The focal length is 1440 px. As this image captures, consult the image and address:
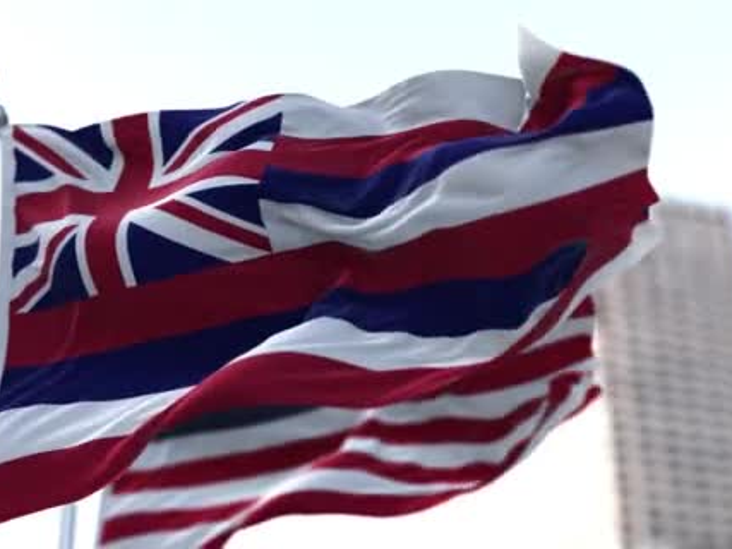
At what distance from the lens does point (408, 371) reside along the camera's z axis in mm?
6943

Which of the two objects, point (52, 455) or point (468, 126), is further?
point (468, 126)

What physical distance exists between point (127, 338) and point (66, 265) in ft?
1.65

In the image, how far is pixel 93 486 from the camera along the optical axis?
6264 millimetres

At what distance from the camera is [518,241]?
7.24m

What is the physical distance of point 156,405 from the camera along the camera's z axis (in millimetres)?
6628

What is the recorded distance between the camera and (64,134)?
24.3 ft

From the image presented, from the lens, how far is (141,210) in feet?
23.7

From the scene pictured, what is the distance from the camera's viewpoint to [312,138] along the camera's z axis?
7.57m

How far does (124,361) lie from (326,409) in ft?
3.32

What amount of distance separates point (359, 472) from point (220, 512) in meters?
0.80

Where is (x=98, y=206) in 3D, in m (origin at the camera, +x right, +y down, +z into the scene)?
(-1.37, -0.35, 7.35)

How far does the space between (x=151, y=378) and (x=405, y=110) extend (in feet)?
6.79

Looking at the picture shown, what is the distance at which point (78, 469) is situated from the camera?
6.33 metres

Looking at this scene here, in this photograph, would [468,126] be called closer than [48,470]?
No

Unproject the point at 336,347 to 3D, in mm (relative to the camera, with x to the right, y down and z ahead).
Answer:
(-139, 348, 6862)

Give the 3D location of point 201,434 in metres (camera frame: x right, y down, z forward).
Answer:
(-0.79, 0.77, 6.84)

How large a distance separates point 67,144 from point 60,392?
144cm

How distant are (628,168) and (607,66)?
561 mm

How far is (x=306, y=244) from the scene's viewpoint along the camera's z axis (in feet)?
23.7
